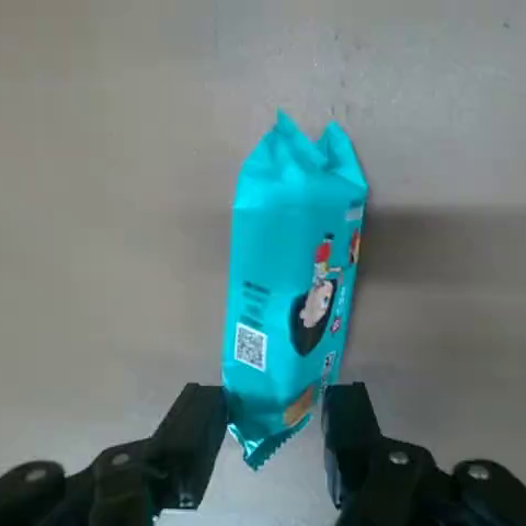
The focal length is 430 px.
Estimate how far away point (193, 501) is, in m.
0.106
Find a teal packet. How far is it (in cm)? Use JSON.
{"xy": [292, 263], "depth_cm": 14.0}
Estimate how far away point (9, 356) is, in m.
0.235
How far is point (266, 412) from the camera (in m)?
0.154
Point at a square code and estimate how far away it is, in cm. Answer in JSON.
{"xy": [250, 346], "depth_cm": 15.3}
